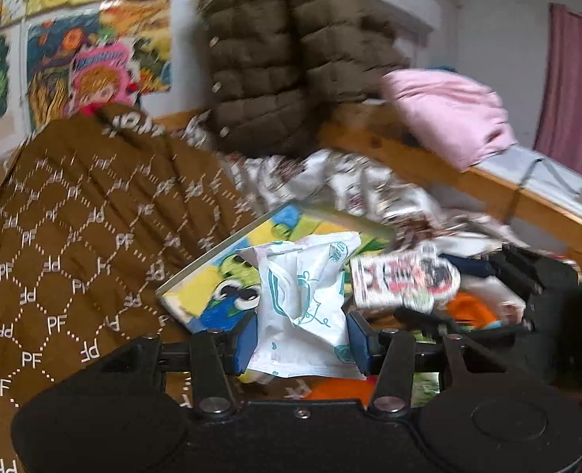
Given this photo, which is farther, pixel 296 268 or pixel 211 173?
pixel 211 173

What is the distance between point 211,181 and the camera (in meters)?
0.572

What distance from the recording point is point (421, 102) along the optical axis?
52.3 cm

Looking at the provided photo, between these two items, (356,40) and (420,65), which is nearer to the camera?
(356,40)

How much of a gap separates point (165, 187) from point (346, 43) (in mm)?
505

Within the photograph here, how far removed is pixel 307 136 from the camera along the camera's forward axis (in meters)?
0.765

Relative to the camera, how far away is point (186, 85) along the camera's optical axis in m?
0.950

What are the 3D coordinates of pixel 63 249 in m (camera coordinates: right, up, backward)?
(-0.380, -0.017, -0.387)

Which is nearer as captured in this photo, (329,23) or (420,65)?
(329,23)

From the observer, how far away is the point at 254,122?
2.463ft

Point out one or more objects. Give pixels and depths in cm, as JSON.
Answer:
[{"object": "brown PF-patterned quilt", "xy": [80, 227], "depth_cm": 42.6}, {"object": "wooden bed rail", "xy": [478, 183], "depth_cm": 49.3}]

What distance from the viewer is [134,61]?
0.775 metres

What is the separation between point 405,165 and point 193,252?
478 millimetres

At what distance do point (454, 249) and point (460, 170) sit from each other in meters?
0.175

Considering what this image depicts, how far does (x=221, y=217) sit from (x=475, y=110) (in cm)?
60.3

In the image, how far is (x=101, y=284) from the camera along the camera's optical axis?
403mm

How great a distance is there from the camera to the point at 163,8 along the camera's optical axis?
73.7cm

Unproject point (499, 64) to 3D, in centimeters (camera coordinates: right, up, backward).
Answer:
(190.0, 162.7, -189.7)
